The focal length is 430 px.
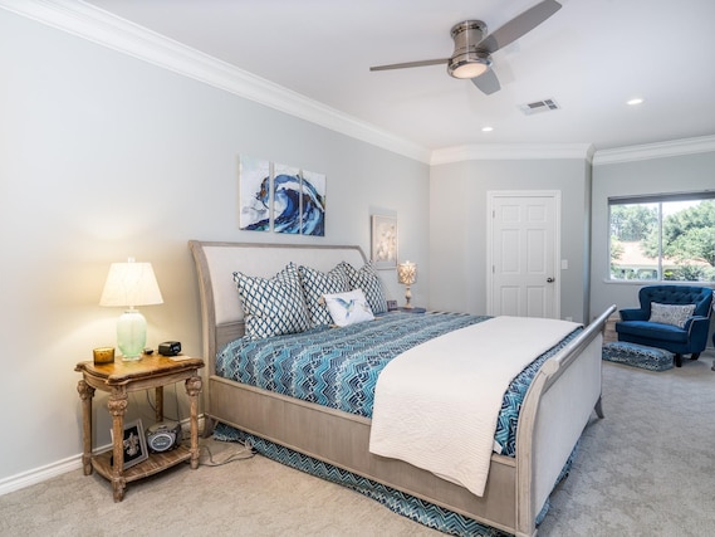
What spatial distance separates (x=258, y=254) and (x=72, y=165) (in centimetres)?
134

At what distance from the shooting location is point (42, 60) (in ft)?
7.63

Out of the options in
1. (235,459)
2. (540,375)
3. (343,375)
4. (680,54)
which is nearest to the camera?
(540,375)

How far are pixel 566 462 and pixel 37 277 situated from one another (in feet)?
9.88

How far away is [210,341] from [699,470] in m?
3.05

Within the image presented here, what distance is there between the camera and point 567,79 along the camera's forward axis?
139 inches

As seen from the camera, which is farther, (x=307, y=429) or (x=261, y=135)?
(x=261, y=135)

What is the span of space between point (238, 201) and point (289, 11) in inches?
55.3

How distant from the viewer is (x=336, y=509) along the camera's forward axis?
209cm

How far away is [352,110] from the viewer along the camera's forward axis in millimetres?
4152

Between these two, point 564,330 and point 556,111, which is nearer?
point 564,330

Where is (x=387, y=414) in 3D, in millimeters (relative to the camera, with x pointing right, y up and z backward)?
(137, -668, -1974)

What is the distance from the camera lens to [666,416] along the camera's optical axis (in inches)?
130

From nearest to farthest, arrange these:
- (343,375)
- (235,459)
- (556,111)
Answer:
(343,375), (235,459), (556,111)

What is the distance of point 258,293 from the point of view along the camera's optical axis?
9.63 feet

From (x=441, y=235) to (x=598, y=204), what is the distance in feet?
7.49

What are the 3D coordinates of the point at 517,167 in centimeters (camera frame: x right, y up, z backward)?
(208, 131, -564)

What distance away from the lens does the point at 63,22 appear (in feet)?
7.83

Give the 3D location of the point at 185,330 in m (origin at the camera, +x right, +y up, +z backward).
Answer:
(-1.22, -0.44, -3.02)

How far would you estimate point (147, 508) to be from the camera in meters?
2.08

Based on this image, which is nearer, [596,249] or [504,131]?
[504,131]

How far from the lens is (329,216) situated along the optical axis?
420 centimetres

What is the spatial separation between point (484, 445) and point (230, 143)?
2.74m
